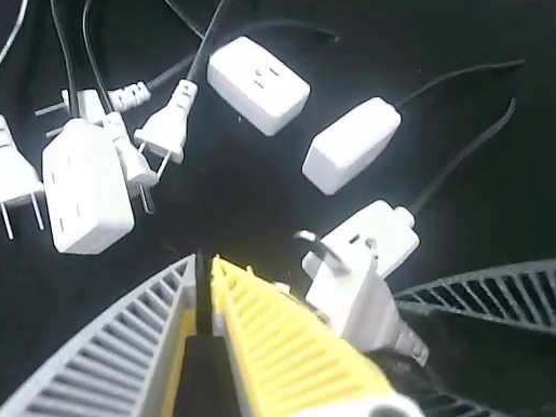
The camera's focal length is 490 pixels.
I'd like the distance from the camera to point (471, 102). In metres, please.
0.294 m
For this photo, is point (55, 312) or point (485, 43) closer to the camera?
point (55, 312)
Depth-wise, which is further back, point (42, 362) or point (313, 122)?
point (313, 122)
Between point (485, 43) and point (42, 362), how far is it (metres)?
0.306 m
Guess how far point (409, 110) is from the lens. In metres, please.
0.279 m
